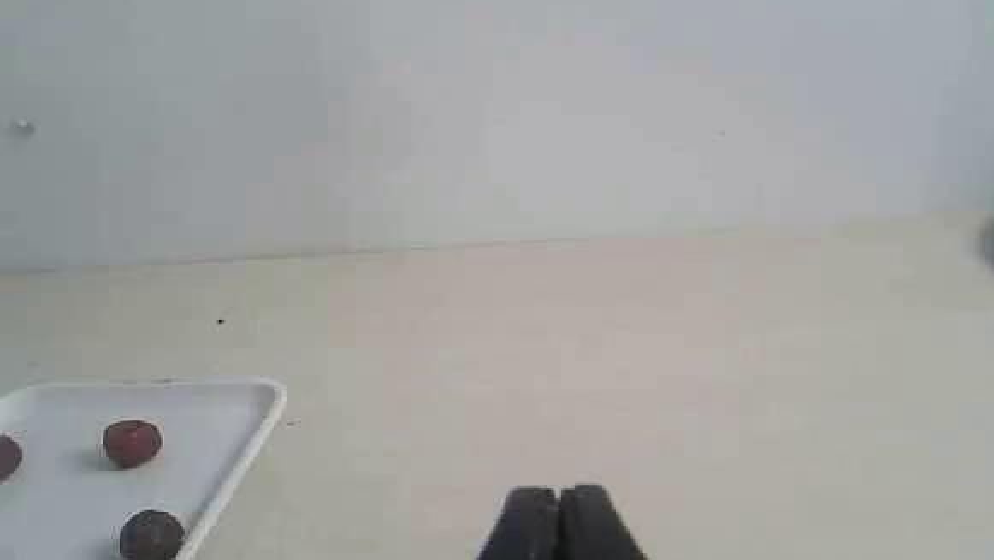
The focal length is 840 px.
If the tray seen at 65,502 were pushed sideways toward the image's nearest edge, would it go left or right? left
Is less or more of the tray seen at 65,502 found on the photo's left half than on its right half? more
